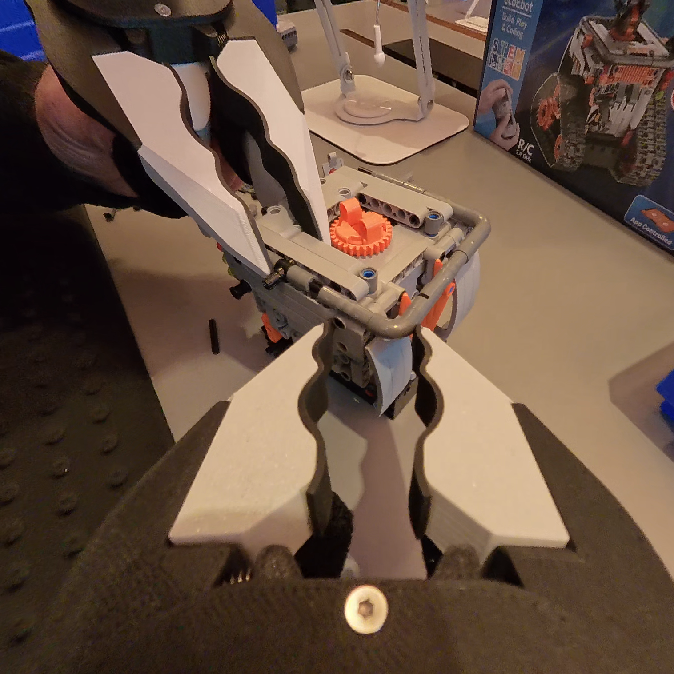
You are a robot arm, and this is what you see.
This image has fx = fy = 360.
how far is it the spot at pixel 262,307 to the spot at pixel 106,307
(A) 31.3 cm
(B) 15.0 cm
(B) 15.0 cm
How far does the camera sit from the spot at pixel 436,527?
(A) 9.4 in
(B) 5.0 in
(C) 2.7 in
(C) 2.7 in
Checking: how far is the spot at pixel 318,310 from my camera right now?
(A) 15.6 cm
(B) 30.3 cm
(A) 15.6 cm
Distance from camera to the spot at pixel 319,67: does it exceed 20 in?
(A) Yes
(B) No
(A) Yes
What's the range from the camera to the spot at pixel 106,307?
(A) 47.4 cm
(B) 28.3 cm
(B) 28.3 cm
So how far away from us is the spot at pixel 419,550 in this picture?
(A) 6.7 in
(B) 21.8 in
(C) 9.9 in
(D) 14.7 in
(A) 6.7 in
